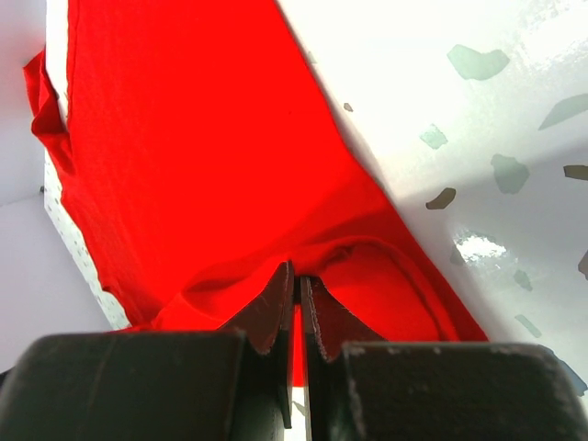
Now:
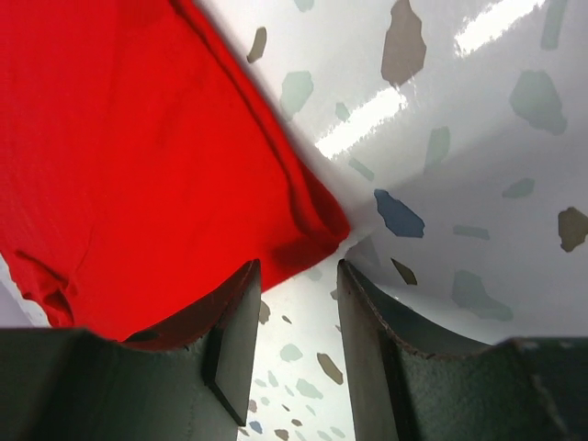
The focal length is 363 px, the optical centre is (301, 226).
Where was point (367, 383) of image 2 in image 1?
on the gripper
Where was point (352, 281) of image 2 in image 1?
on the gripper
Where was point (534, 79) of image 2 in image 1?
out of view
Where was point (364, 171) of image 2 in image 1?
[530, 327]
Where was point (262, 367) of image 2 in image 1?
hidden
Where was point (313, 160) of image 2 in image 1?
[475, 301]
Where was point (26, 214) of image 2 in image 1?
[124, 229]
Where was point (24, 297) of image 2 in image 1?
[103, 289]
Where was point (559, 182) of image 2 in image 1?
out of view
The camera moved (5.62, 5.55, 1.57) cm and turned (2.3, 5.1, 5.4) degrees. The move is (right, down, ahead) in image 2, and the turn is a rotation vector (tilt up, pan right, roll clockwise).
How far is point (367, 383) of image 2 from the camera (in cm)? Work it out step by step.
In image 1: it moves with the camera, so can't triangulate
Depth ≈ 8.4 cm
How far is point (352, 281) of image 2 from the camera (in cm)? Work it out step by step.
In image 1: it moves with the camera, so can't triangulate
Depth ≈ 11.7 cm
